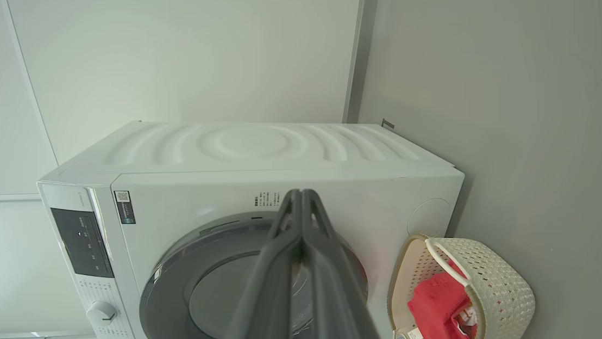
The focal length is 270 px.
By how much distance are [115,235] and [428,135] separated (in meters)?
0.636

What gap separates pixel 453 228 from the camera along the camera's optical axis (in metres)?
0.530

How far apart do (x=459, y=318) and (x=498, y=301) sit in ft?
0.394

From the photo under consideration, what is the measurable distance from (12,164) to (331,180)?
1072mm

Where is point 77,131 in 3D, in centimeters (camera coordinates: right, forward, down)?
(-71.7, 83.9, -12.4)

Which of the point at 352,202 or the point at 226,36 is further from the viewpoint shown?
the point at 226,36

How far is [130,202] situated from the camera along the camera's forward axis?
377 mm

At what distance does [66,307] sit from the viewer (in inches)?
39.87

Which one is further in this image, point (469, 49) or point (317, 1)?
point (317, 1)

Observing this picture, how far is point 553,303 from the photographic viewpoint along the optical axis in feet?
1.113

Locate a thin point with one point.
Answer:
(300,193)

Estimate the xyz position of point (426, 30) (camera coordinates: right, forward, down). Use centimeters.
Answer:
(25.4, 57.7, -28.2)

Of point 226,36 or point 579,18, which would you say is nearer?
point 579,18

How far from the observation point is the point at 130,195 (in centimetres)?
37.5

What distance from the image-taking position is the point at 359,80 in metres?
0.995

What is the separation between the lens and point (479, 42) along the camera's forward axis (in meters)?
0.439

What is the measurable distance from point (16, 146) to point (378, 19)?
1181mm

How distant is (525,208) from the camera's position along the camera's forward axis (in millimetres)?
389
